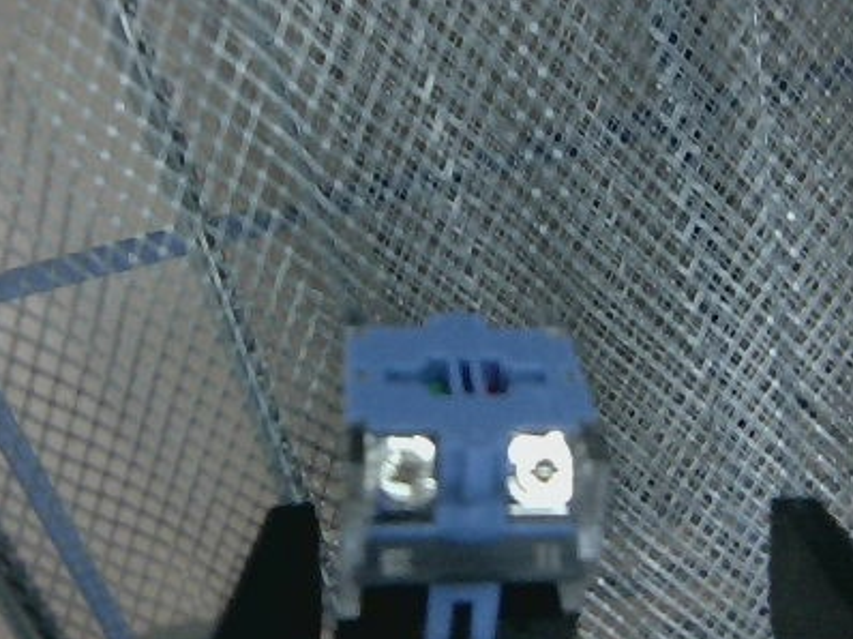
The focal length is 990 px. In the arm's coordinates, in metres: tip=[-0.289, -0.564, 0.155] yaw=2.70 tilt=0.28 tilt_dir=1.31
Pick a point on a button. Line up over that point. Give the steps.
Button: at (464, 487)
Spot straight below the gripper: (542, 550)
Gap right in the picture ≈ -0.013 m
Gap up in the picture ≈ 0.027 m
Picture right, in the arm's axes = (cos(yaw), sin(yaw)) = (cos(2.70), sin(2.70)) = (-0.904, 0.427)
Picture up, in the arm's axes = (-sin(yaw), cos(yaw)) = (-0.427, -0.904)
Move = gap right * picture right + gap up * picture up = -0.013 * (-0.904, 0.427) + 0.027 * (-0.427, -0.904) = (0.000, -0.030) m
New position = tip + move = (-0.289, -0.564) + (0.000, -0.030) = (-0.289, -0.594) m
Distance to move = sqrt(0.000^2 + (-0.030)^2) = 0.030 m
Lined up already (within 0.02 m)? 0.030 >= 0.02, so no
